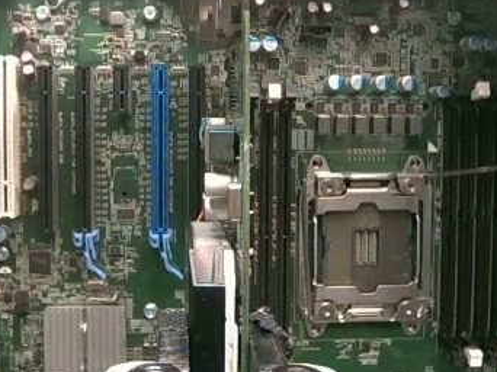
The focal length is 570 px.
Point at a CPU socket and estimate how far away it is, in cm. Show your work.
Position in the image: (366, 224)
Edges: (365, 173), (365, 321)
Apparent size = 321 - 173 = 148 px
Physical size: about 8.4 cm
Depth = focal length * physical size / apparent size = 570 * 8.4 / 148 = 32.4 cm
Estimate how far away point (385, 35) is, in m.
0.319
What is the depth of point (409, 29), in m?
0.320
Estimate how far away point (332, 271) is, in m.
0.321
